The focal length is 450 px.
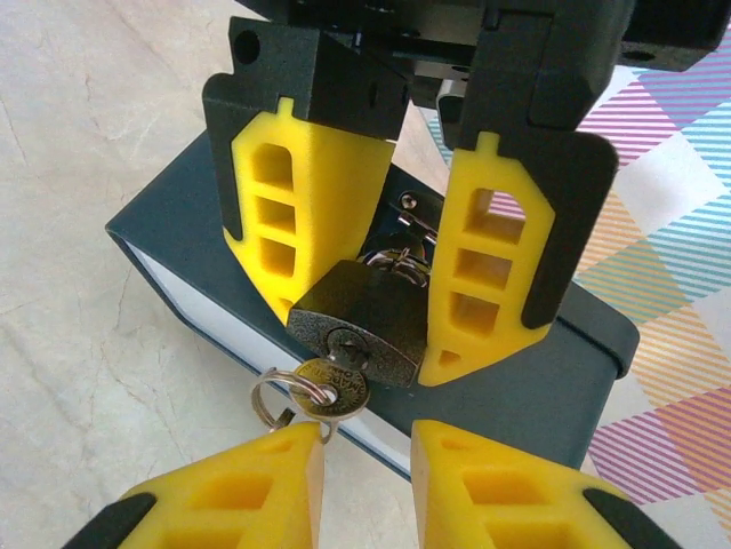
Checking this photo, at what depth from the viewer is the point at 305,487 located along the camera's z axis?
6.9cm

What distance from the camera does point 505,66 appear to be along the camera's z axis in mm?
67

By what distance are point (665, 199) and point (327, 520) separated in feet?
1.646

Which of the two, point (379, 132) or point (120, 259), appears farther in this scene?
point (120, 259)

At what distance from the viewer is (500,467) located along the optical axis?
0.070 meters

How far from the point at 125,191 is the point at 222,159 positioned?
0.221 metres

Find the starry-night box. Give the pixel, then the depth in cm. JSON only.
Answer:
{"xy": [200, 246], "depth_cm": 14.3}

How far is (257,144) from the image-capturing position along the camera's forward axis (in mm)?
94

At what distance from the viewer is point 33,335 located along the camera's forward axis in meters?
0.209

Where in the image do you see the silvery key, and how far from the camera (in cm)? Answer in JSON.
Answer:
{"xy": [334, 389], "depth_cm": 11.3}

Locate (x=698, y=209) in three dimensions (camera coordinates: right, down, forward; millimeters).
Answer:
(371, -72, 487)

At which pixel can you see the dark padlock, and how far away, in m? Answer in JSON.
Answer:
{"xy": [360, 326], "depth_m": 0.098}

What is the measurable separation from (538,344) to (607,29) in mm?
104

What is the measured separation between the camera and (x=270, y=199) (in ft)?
0.328

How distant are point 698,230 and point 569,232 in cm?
52.8

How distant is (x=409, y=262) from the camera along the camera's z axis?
0.456 ft

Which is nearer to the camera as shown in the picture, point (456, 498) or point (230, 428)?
point (456, 498)

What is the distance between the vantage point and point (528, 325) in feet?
0.295

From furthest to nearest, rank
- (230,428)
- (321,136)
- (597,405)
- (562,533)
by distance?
1. (230,428)
2. (597,405)
3. (321,136)
4. (562,533)

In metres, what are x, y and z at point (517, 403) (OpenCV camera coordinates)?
(0.049, 0.039, 0.138)
